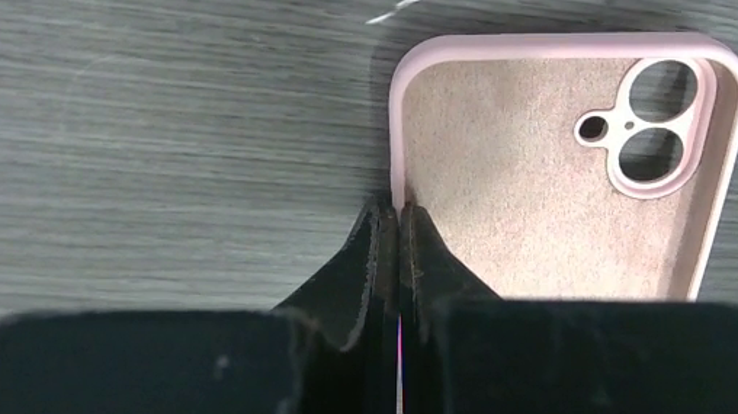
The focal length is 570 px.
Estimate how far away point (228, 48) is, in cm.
12.9
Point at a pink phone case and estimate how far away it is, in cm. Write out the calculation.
Pixel: (535, 196)
Edge pixels: (391, 165), (732, 165)
Apparent span = 732 - 391 = 341 px
Physical span ≈ 8.8 cm
Depth = focal length × physical span / apparent span = 570 × 8.8 / 341 = 14.7 cm
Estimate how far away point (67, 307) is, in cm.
15.7
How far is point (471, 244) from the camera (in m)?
0.158
